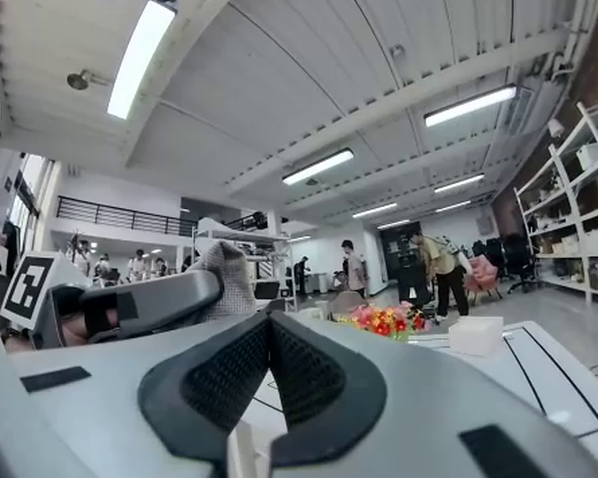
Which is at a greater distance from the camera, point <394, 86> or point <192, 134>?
Point <192, 134>.
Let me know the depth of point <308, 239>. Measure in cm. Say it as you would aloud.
Five hundred fifty-five centimetres.
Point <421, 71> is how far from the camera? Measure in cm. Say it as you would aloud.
One hundred sixty-eight centimetres.
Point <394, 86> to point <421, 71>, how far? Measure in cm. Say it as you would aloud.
Thirty-six centimetres.
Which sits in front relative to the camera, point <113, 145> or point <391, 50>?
Point <391, 50>.
